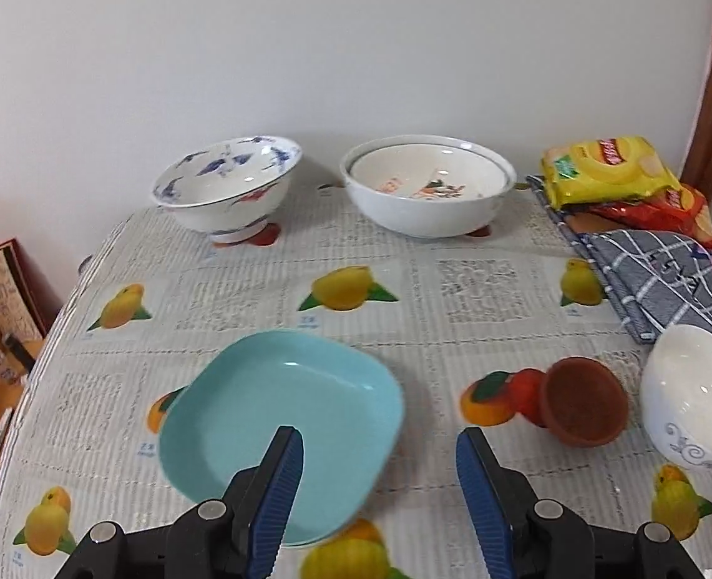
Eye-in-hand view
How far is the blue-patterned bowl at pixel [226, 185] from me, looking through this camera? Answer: Maybe 491 mm.
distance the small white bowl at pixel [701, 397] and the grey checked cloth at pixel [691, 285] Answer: It comes to 150 mm.
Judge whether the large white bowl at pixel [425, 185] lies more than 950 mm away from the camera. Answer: Nope.
